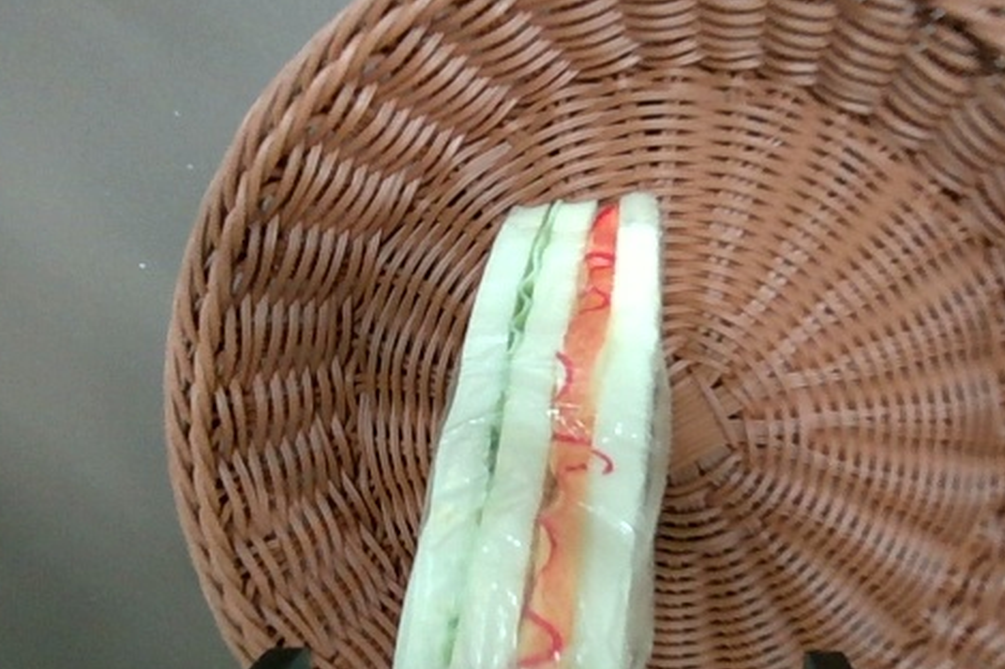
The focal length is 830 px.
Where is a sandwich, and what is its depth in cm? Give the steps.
Position in the image: (536, 492)
Endpoints: (431, 474), (658, 519)
Apparent size = √((658 − 431)² + (519 − 474)²) = 231 px
Real size ≈ 5.5 cm
Depth = focal length × real size ÷ apparent size = 830 × 5.5 ÷ 231 = 19.8 cm
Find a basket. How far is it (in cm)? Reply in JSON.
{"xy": [961, 365], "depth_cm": 26.0}
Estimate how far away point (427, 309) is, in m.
0.267
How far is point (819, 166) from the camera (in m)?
0.253
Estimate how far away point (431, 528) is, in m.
0.186
